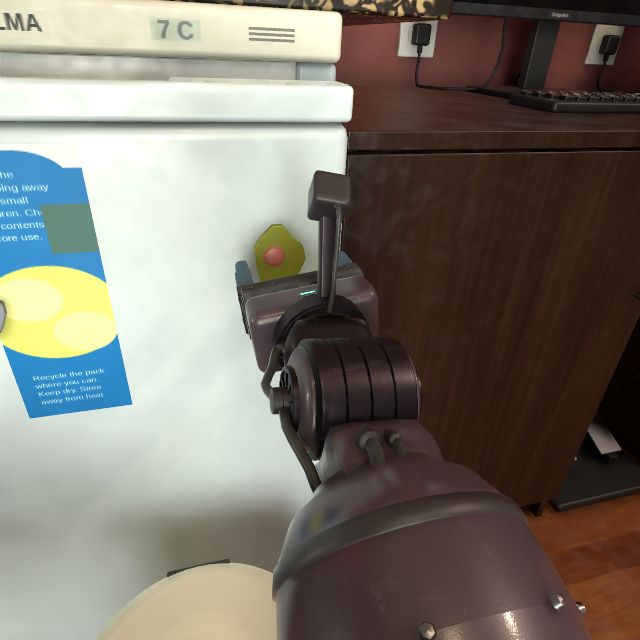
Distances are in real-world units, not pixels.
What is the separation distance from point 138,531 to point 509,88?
1032 millimetres

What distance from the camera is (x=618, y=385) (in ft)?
3.973

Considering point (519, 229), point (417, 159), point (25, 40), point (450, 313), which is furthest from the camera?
point (450, 313)

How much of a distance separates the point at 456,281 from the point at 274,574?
483 millimetres

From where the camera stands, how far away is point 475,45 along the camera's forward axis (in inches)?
41.14

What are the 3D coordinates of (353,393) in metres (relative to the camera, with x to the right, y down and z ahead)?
(0.018, 0.039, 0.247)

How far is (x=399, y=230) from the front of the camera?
21.70 inches

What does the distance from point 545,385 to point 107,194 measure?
702 millimetres

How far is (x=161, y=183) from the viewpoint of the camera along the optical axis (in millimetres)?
400

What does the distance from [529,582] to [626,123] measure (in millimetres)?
668

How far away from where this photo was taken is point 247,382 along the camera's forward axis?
0.532 meters

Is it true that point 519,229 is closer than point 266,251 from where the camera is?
No

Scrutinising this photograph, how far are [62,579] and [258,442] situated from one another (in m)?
0.326

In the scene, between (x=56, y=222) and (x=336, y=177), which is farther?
(x=56, y=222)

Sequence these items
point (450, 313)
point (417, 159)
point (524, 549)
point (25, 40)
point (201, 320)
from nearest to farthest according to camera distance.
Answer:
point (524, 549) < point (25, 40) < point (201, 320) < point (417, 159) < point (450, 313)

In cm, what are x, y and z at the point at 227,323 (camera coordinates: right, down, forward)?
(-9.7, 0.4, 48.7)

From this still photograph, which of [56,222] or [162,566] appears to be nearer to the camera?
[56,222]

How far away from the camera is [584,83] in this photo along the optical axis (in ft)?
3.806

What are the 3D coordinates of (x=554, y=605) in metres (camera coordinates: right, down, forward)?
(0.080, 0.098, 0.159)

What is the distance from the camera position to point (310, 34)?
1.350 ft

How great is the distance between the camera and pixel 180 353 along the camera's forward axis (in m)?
0.490

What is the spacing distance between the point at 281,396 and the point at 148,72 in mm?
320

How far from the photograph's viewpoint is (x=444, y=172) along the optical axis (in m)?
0.529
